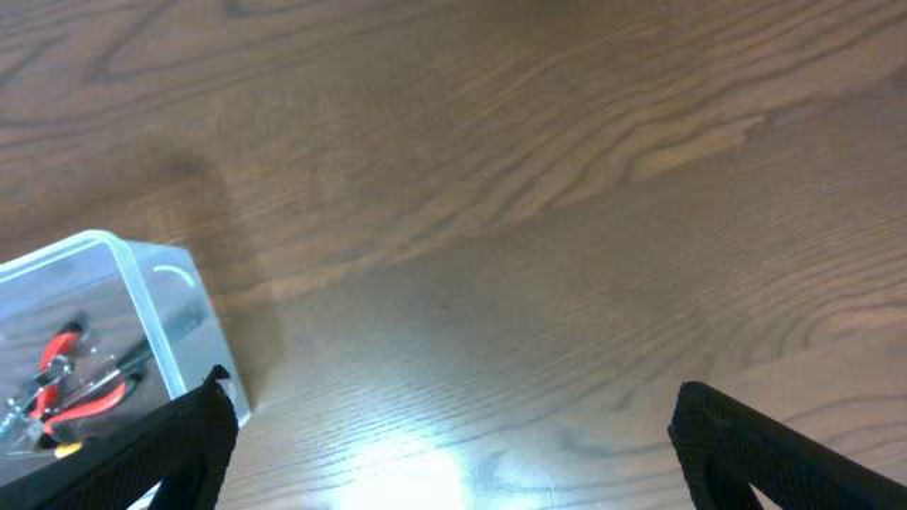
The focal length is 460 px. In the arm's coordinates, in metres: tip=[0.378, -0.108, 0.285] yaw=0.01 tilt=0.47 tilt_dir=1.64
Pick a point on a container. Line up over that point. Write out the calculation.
Container: at (95, 291)
Where the gripper would land: (462, 307)
Error right in the image ~ -0.323 m
Error up in the image ~ 0.012 m
Image right, in the arm's axes = (cos(yaw), sin(yaw)) = (cos(0.01), sin(0.01)) = (1.000, 0.010)
Image up, in the arm's axes = (-sin(yaw), cos(yaw)) = (-0.010, 1.000)
Move = error right * image right + error up * image up = -0.323 * (1.000, 0.010) + 0.012 * (-0.010, 1.000) = (-0.323, 0.009) m
New position = tip + move = (0.378, -0.108) + (-0.323, 0.009) = (0.055, -0.099) m
Distance to move = sqrt((-0.323)**2 + 0.009**2) = 0.323 m
Lined up already (within 0.02 m)? 0.323 >= 0.02, so no
